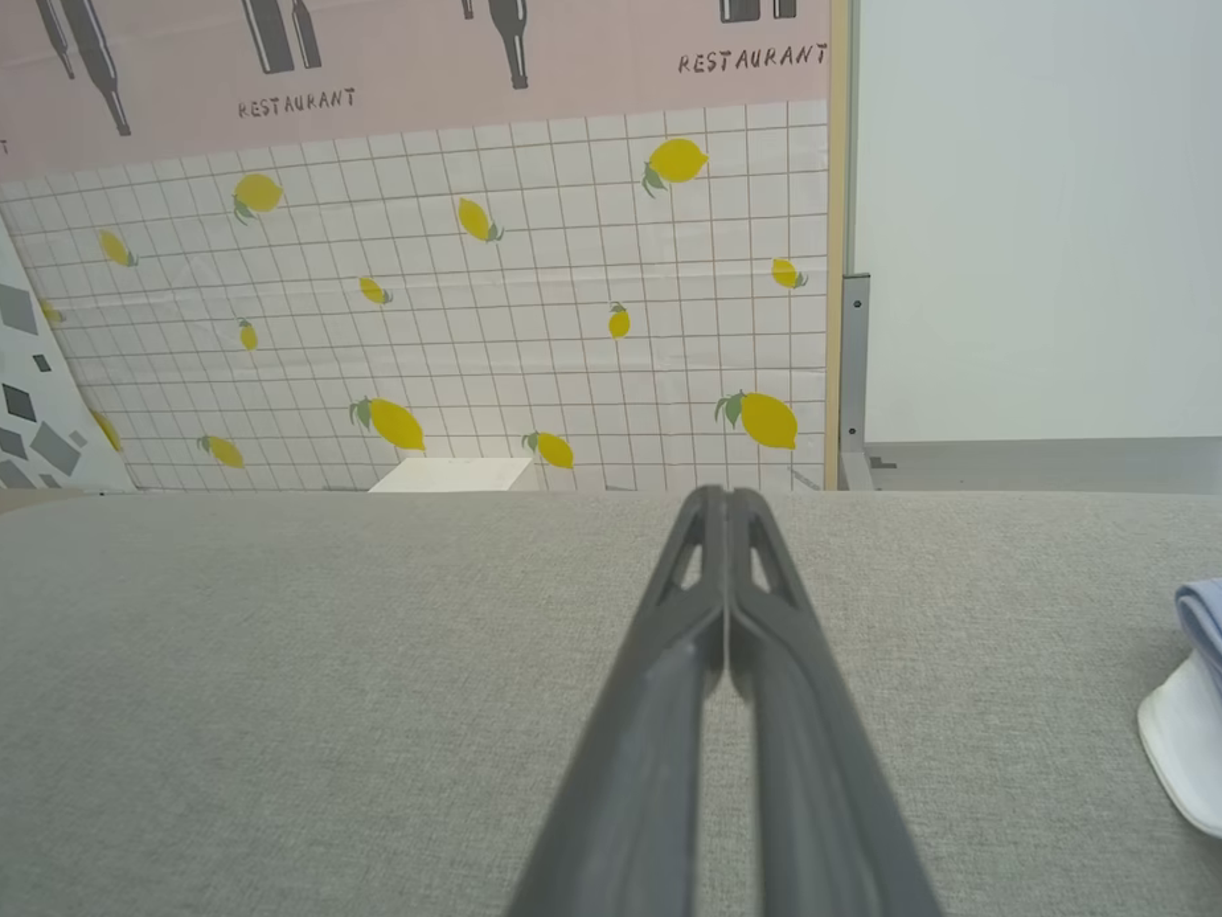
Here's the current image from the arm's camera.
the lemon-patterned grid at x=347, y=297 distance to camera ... 94.1 cm.
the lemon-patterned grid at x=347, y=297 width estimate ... 46.9 cm.
